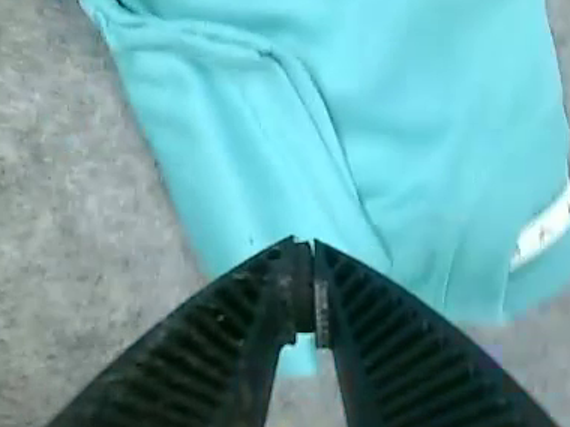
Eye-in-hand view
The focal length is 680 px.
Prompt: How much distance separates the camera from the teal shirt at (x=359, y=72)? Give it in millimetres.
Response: Around 227 millimetres.

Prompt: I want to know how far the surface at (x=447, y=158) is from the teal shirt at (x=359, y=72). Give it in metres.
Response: I get 0.045 metres.

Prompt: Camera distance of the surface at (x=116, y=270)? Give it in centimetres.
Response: I'd estimate 25.8 centimetres.

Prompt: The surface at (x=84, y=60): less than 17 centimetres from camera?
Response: No

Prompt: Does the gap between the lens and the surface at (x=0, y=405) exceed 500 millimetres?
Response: No

